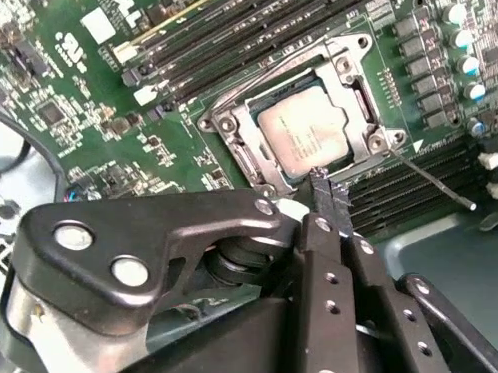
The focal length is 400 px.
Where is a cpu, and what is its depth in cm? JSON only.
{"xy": [306, 133], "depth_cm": 21.7}
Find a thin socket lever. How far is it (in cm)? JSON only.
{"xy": [433, 180], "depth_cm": 23.5}
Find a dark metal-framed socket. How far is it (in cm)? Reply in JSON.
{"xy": [233, 148], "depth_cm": 22.5}
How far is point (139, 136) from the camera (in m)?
0.23
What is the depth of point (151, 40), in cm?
19.2
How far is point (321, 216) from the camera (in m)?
0.12
